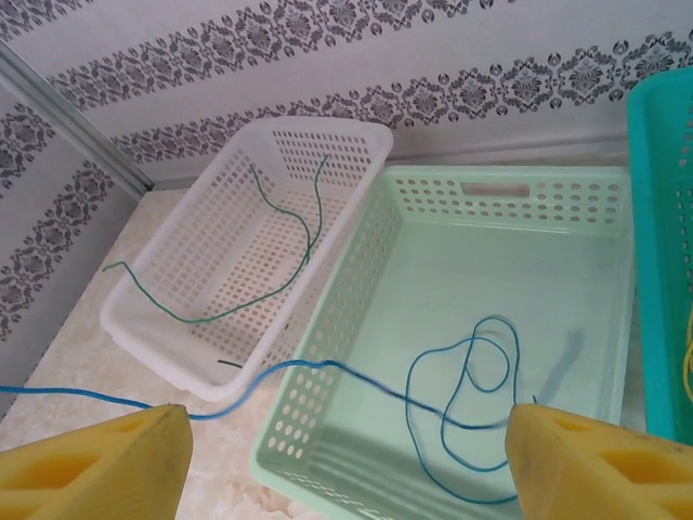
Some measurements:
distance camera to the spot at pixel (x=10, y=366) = 0.701m
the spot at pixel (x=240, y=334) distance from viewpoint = 0.534m
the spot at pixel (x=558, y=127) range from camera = 0.511m
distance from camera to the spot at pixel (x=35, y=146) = 0.725m
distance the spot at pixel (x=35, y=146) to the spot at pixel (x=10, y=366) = 0.374m
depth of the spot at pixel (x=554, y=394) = 0.360m
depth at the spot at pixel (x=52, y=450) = 0.072m
